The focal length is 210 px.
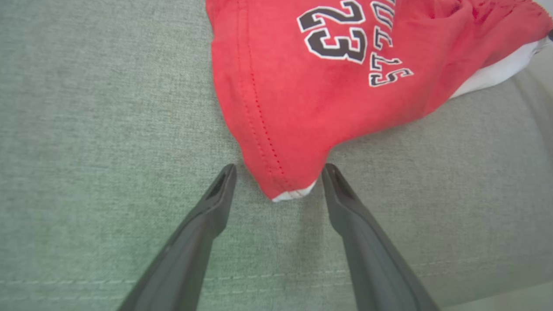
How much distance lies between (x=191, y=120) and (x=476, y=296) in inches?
7.80

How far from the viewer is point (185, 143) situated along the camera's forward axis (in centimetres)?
10.0

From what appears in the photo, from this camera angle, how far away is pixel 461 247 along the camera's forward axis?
0.122m

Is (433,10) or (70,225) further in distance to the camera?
(433,10)

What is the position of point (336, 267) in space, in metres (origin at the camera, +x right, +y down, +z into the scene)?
(0.031, 0.059, 0.106)

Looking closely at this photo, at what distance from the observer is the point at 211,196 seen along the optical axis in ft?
0.275

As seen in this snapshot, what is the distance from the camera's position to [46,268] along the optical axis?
0.254ft

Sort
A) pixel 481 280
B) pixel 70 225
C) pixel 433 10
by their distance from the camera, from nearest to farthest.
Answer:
pixel 70 225
pixel 481 280
pixel 433 10

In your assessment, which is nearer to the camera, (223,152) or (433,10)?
(223,152)

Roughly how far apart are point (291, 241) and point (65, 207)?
10.2 cm

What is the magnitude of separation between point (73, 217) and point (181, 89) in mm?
75

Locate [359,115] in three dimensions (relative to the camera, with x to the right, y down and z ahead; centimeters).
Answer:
(4.0, -1.9, 10.2)

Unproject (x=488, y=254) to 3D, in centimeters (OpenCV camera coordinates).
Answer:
(13.8, 6.4, 12.5)

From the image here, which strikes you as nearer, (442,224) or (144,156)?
(144,156)

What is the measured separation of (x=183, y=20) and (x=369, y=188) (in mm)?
147

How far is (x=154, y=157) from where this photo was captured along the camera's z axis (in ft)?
0.314

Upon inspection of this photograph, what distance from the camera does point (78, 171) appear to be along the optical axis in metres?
0.088

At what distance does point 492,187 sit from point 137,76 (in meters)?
0.233

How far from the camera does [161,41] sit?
115 mm

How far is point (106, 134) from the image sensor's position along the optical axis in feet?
0.307

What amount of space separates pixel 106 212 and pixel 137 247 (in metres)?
0.020

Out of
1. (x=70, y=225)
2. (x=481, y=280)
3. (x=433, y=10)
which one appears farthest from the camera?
(x=433, y=10)

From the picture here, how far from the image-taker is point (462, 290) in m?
0.117
